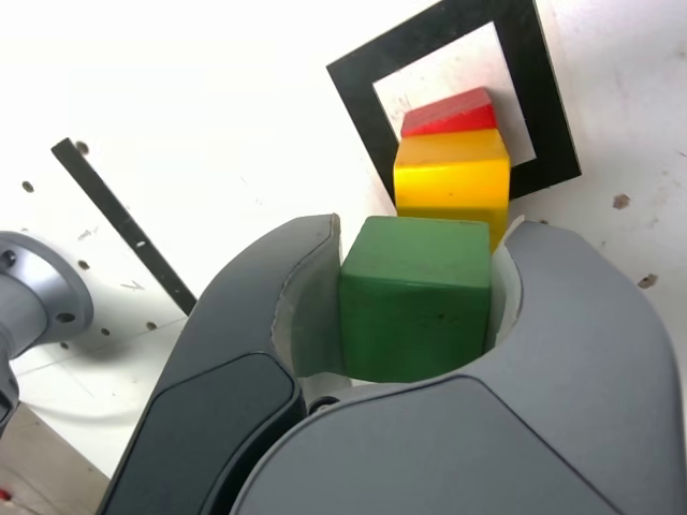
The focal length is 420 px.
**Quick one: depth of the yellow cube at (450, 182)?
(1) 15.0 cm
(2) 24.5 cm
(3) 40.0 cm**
(1)

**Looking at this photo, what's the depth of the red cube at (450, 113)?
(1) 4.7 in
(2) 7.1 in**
(2)

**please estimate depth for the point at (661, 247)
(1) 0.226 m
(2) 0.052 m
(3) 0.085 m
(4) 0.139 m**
(1)

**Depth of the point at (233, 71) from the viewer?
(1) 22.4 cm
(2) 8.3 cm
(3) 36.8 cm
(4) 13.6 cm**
(1)

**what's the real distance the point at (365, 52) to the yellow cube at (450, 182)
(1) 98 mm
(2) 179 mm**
(1)

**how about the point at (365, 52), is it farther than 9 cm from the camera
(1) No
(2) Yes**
(2)

